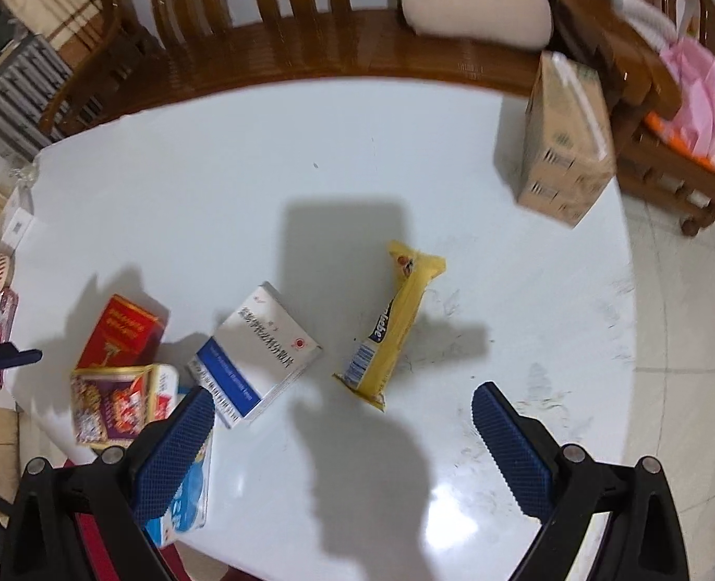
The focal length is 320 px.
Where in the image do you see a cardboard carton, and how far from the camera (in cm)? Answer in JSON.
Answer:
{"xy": [565, 142], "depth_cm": 15.3}

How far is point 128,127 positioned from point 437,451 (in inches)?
21.58

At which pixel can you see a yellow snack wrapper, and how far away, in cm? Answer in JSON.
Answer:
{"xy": [393, 325], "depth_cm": 18.3}

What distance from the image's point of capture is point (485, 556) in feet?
0.50

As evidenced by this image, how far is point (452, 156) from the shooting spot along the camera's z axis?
24.8 centimetres

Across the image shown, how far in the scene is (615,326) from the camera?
0.19 metres

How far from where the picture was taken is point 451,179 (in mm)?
241

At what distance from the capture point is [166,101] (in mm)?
733

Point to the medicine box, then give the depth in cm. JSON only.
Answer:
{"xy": [263, 351], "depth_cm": 19.7}

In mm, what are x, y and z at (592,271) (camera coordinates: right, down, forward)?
(185, -16, 203)

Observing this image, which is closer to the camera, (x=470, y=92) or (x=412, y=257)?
(x=412, y=257)

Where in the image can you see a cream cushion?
[476,7]

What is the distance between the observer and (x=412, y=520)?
17.1 centimetres

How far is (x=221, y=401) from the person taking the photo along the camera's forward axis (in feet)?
0.62

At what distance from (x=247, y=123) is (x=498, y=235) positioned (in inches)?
10.62

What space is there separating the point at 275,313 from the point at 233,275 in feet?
0.20

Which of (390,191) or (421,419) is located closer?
(421,419)

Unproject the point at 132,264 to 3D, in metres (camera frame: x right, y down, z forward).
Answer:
(-0.222, -0.027, 0.260)

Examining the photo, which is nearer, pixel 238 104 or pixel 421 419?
pixel 421 419

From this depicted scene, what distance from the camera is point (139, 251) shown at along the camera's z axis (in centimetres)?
26.3

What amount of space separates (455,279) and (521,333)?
0.06 m

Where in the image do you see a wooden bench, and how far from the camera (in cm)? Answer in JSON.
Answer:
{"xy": [294, 33], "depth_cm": 74.2}
